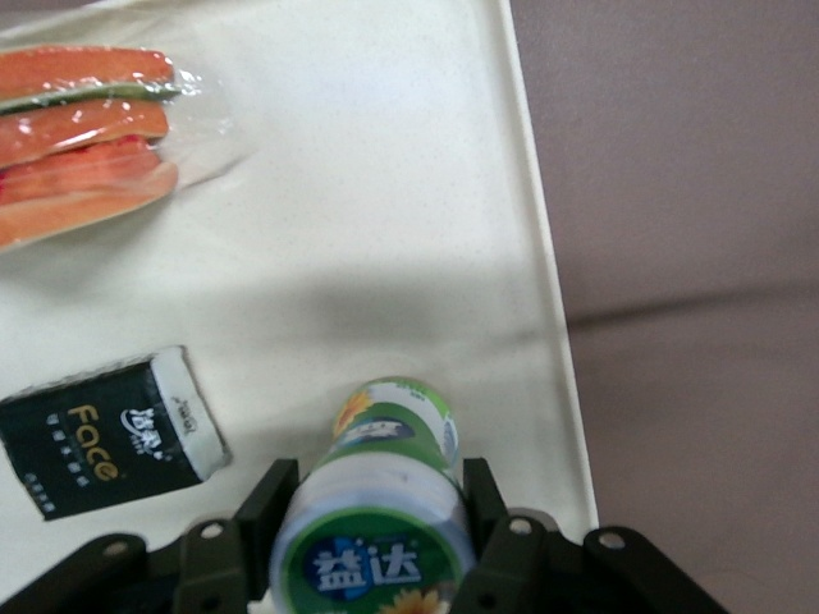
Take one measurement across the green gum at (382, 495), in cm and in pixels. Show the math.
Actual size ≈ 4.3 cm
Opposite edges: (293, 495), (461, 495)
Size in the image = 461 − 293 = 168 px
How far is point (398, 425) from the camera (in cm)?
15.8
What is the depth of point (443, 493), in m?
0.124
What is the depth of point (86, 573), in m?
0.090
